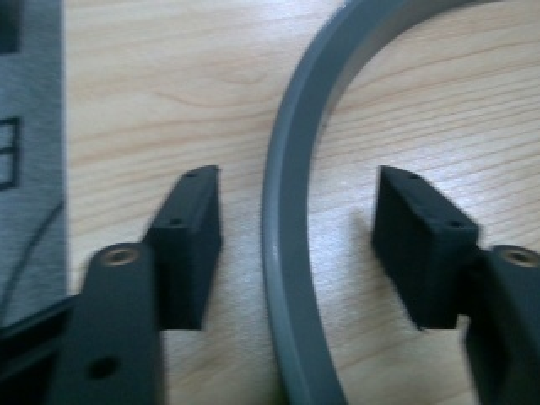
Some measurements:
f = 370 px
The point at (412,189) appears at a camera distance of 0.08 m.
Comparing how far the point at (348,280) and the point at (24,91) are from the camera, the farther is the point at (24,91).
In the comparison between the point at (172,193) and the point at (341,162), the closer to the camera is the point at (172,193).
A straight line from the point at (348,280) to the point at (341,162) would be 0.04 m long.
